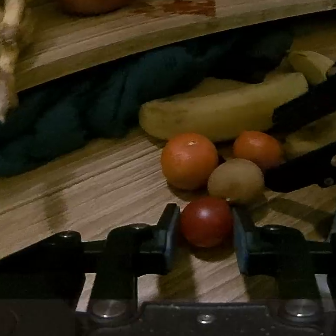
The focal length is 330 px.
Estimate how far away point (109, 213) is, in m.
0.17
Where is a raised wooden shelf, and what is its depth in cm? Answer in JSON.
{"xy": [268, 7], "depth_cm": 24.6}
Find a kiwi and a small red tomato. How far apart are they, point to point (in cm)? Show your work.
Kiwi: at (236, 180), depth ≈ 16.3 cm
Small red tomato: at (206, 220), depth ≈ 14.6 cm
Difference across the image ≈ 2.2 cm
Depth difference = 16.3 − 14.6 = 1.7 cm
Total distance = √(difference across the image² + depth difference²) = √(2.2² + 1.7²) = 2.8 cm
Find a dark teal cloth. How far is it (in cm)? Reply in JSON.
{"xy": [27, 122], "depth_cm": 17.5}
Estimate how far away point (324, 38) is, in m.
0.36
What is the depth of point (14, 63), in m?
0.14
